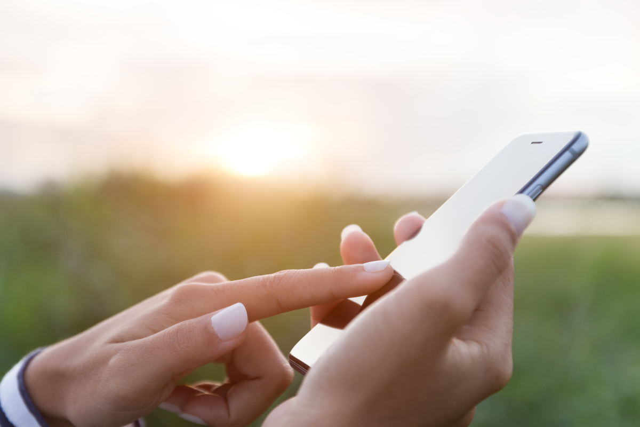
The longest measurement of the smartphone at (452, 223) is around 5.1 inches.
